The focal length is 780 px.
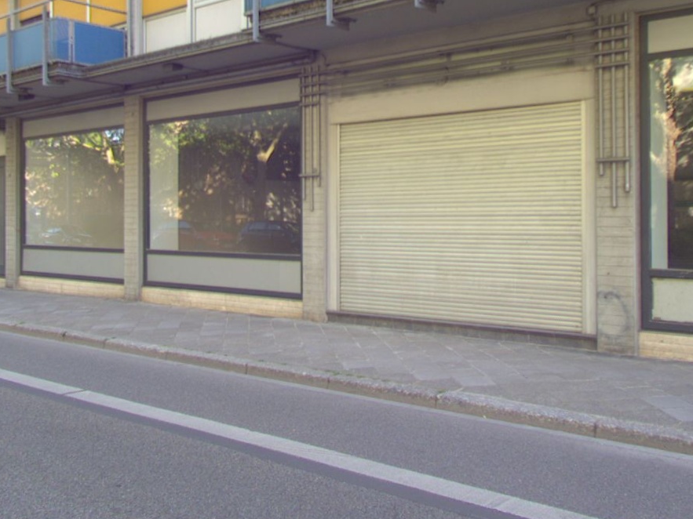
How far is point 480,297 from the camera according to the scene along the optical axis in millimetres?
9208

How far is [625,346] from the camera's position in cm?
820

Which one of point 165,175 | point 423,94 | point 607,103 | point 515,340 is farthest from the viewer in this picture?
point 165,175

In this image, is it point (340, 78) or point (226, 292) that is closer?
point (340, 78)

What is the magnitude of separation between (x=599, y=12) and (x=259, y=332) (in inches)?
207

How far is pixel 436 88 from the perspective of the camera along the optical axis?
9407 mm

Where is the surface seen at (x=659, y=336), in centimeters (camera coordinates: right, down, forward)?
(307, 72, 804)

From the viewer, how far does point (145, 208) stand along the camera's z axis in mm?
12863

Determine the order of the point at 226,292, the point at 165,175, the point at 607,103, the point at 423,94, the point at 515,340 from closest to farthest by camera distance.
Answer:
the point at 607,103, the point at 515,340, the point at 423,94, the point at 226,292, the point at 165,175

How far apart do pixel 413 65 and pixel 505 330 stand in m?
3.26

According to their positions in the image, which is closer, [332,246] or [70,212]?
[332,246]

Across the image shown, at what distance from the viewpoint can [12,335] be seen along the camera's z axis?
10827 millimetres

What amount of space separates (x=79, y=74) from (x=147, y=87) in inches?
43.6

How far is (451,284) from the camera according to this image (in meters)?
9.43

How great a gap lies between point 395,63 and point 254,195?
449 inches

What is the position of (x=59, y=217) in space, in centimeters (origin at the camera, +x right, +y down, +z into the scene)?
(-602, -85, 1602)

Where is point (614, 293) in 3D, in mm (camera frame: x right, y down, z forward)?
(2689, 320, 8188)

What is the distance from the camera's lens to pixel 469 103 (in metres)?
9.13

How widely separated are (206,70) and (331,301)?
3.92 m

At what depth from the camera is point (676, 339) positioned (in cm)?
787

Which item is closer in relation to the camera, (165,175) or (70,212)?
(165,175)

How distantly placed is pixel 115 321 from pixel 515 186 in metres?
5.88

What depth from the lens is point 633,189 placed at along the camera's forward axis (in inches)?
314
